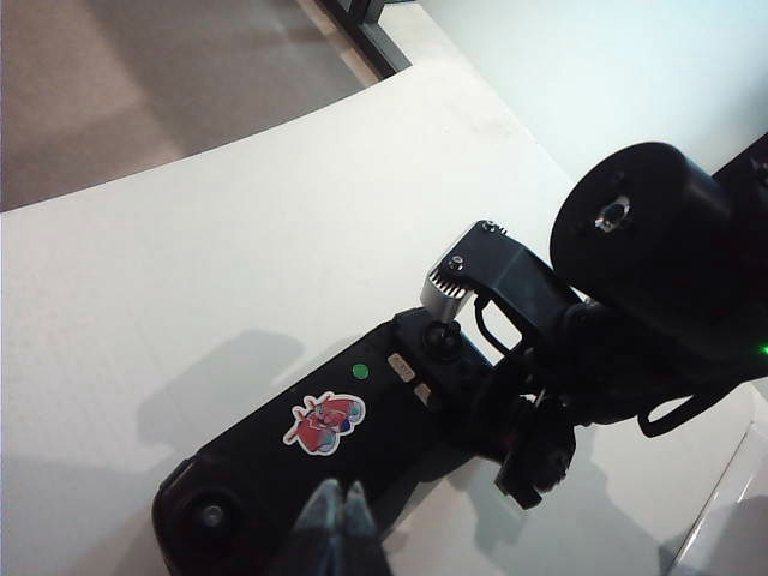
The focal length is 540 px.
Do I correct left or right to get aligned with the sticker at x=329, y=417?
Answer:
left
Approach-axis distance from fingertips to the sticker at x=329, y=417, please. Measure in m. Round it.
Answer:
0.18 metres
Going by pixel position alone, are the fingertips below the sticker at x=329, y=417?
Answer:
yes
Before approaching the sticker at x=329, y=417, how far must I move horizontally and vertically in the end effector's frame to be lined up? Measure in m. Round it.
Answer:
left 0.03 metres, down 0.14 metres
